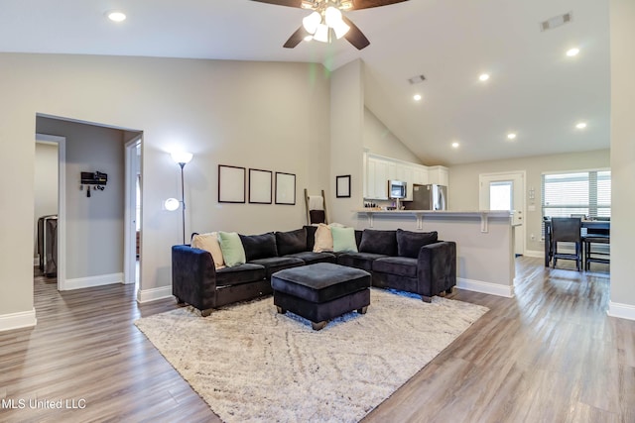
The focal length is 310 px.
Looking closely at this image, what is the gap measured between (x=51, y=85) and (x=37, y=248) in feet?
13.6

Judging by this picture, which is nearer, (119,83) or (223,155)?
(119,83)

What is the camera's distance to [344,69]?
226 inches

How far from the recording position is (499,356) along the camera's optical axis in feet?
7.86

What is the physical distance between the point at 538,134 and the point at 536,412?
6.43 m

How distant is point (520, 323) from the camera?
307 centimetres

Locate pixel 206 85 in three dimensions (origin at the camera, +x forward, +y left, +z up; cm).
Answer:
(432, 156, 177)

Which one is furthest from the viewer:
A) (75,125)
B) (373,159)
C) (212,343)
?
(373,159)

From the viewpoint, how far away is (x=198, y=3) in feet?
9.29

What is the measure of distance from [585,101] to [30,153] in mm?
7863

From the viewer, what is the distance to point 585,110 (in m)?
5.50

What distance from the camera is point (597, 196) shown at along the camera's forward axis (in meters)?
6.76

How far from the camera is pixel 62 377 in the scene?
2080 millimetres

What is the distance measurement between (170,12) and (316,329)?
3224 mm

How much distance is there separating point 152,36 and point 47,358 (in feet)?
10.1

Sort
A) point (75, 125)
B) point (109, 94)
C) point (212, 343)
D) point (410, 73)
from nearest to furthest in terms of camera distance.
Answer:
1. point (212, 343)
2. point (109, 94)
3. point (75, 125)
4. point (410, 73)

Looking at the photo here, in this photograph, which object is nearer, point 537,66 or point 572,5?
point 572,5

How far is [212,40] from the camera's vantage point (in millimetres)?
3689

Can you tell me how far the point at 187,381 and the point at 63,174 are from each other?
3.84 meters

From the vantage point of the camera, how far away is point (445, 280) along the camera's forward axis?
3936 mm

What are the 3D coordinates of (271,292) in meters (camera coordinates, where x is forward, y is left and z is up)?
(3.90, 0.59, -1.03)

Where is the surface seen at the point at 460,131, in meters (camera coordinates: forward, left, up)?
(6.84, -3.19, 1.79)

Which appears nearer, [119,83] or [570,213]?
[119,83]
